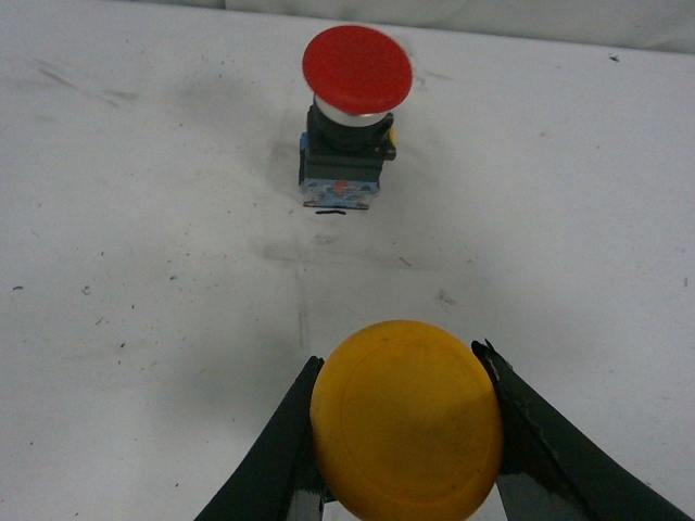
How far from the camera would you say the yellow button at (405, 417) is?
78 mm
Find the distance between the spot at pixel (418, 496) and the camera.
73 mm
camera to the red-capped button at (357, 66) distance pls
148 mm
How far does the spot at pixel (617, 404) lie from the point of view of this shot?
195 mm
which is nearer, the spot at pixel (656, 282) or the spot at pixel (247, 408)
The spot at pixel (247, 408)
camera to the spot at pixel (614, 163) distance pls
249 mm
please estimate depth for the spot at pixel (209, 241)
196 mm
